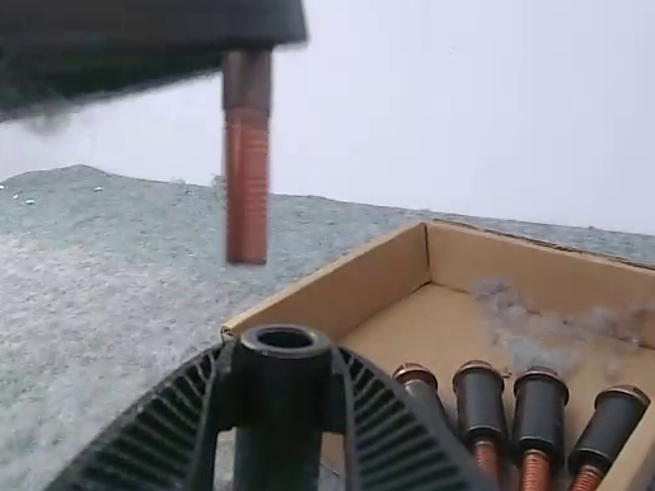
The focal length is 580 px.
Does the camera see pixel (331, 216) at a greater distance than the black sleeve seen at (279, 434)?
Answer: yep
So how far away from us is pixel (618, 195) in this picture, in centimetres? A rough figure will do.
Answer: around 38 cm
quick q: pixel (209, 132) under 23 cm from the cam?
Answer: nope
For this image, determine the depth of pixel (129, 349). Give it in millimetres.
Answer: around 293 mm
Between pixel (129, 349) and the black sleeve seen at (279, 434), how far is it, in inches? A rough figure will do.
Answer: around 8 in
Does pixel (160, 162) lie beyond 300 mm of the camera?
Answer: yep
